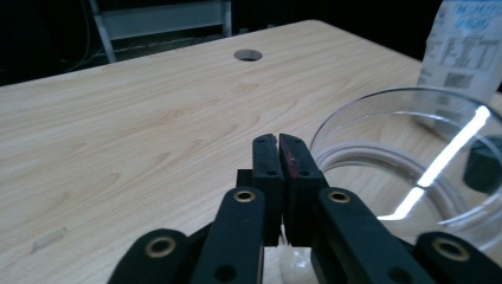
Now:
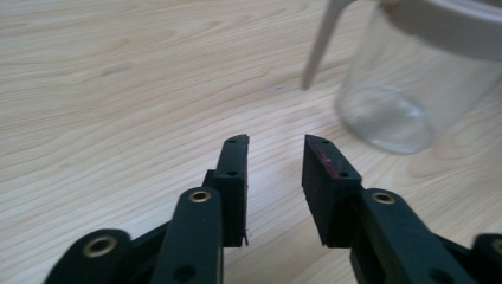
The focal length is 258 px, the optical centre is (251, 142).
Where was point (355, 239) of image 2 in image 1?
on the gripper
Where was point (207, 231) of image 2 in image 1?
on the gripper
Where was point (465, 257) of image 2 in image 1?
on the gripper
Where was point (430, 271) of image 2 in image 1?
on the gripper
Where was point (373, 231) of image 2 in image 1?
on the gripper
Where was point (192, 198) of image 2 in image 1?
on the gripper
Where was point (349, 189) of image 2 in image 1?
on the gripper
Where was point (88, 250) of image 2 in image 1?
on the gripper
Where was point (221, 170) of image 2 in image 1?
on the gripper
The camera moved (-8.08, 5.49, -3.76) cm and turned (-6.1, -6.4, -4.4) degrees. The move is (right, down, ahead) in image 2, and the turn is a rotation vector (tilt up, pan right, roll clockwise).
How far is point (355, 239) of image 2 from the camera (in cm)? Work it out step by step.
Match in image 1: it moves with the camera, so can't triangulate
Depth ≈ 7.4 cm
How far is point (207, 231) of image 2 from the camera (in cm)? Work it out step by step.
Match in image 1: it moves with the camera, so can't triangulate
Depth ≈ 5.7 cm
